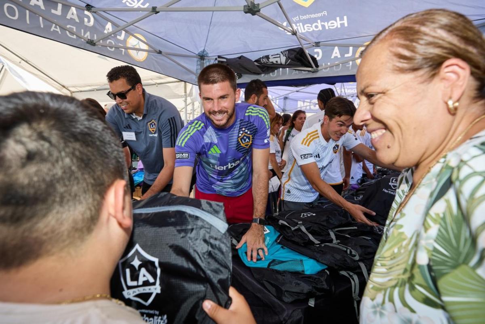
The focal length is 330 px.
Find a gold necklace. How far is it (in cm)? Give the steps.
Position in the image: (93, 297)
Endpoints: (58, 303), (123, 302)
Size in pixels = sqrt((123 - 58)^2 + (303 - 302)^2) = 65 px
Real size ≈ 12.4 cm
Distance = focal length * real size / size in pixels = 330 * 12.4 / 65 = 63.0 cm
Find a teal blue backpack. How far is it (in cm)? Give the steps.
Position in the image: (280, 256)
Endpoints: (233, 239), (322, 270)
Size in pixels = sqrt((322 - 233)^2 + (270 - 239)^2) = 94 px
Real size ≈ 34.7 cm
Distance = focal length * real size / size in pixels = 330 * 34.7 / 94 = 121.8 cm
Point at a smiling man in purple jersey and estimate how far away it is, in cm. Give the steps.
Position in the image: (227, 155)
Endpoints: (210, 65), (247, 260)
Size in pixels = sqrt((247 - 210)^2 + (260 - 65)^2) = 198 px
Real size ≈ 98.6 cm
Distance = focal length * real size / size in pixels = 330 * 98.6 / 198 = 164.3 cm
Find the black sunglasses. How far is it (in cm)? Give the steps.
Position in the image: (121, 94)
Endpoints: (109, 97), (137, 84)
Size in pixels = sqrt((137 - 109)^2 + (97 - 84)^2) = 31 px
Real size ≈ 17.1 cm
Distance = focal length * real size / size in pixels = 330 * 17.1 / 31 = 182.0 cm
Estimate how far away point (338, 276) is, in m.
1.222
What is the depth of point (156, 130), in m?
1.920
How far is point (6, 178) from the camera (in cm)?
55.6
